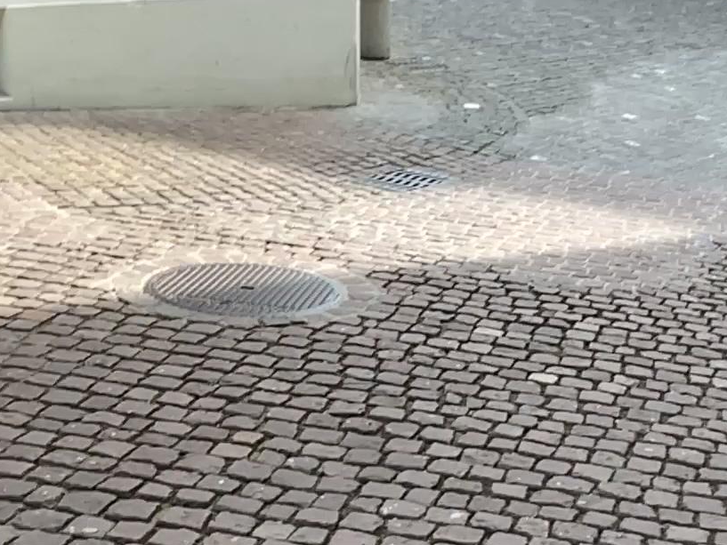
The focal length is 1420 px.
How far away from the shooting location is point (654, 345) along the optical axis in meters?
4.73

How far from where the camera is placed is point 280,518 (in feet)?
10.7

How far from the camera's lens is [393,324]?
480 cm

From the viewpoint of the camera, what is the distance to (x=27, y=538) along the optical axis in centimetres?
311

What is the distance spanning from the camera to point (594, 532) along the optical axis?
3275 mm

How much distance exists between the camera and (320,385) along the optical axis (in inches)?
164
